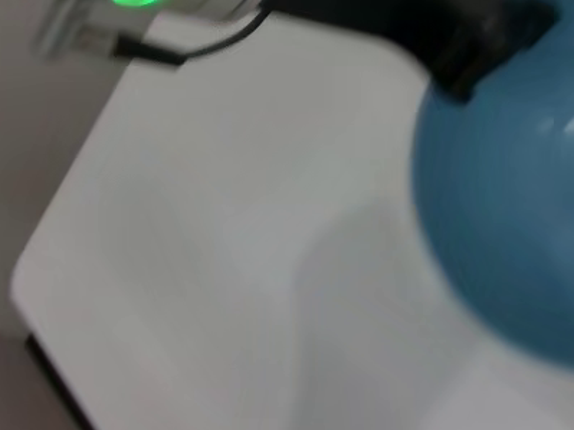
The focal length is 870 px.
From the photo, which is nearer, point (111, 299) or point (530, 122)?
point (530, 122)

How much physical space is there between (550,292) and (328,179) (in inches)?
6.93

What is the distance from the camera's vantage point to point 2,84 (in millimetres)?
1509

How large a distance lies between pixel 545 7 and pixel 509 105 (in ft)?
0.184

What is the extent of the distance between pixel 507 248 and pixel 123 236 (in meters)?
0.338

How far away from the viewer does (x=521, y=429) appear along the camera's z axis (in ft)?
1.265

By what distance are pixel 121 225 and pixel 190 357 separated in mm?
143

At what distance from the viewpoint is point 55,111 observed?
5.231 ft

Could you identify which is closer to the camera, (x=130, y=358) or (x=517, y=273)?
(x=517, y=273)

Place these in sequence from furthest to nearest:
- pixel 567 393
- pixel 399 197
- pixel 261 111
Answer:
pixel 261 111, pixel 399 197, pixel 567 393

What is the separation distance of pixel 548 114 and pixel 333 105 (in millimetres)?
169

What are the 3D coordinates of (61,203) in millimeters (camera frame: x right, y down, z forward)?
(-183, -10, 720)

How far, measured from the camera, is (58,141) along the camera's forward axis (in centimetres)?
163.8

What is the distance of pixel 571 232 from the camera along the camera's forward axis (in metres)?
0.388

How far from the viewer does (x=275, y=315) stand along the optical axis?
0.514 metres

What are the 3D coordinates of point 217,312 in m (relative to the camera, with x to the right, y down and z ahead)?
(-0.043, 0.061, 0.549)

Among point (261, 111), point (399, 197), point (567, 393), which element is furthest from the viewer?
point (261, 111)

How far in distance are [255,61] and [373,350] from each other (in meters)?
0.242

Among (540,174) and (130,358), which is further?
(130,358)

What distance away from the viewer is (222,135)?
0.604 m

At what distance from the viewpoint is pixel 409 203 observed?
468 mm

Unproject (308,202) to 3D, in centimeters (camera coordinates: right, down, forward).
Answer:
(1.3, -0.8, 52.3)

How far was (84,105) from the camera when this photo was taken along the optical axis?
5.306 ft
